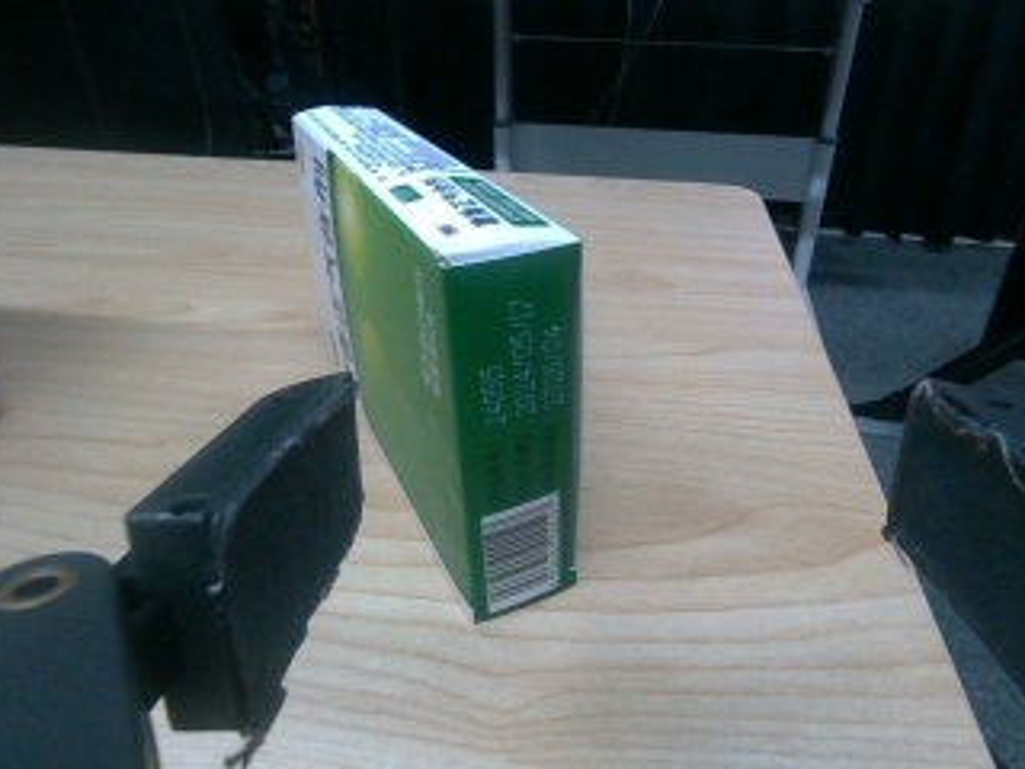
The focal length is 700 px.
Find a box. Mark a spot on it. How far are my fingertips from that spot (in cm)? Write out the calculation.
Where the fingertips would meet: at (611, 424), depth ≈ 11.2 cm
Box: at (446, 264), depth ≈ 11.9 cm
Forward = object depth - fingertip depth = 11.9 - 11.2 = 0.7 cm
Right of the fingertips ≈ -2.7 cm
Down from the fingertips ≈ -2.7 cm
Straight-line distance = sqrt(forward^2 + right^2 + down^2) = sqrt(0.7^2 + (-2.7)^2 + (-2.7)^2) = 3.9 cm
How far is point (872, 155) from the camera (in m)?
2.09
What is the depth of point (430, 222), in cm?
13.2
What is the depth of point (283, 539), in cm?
7.6
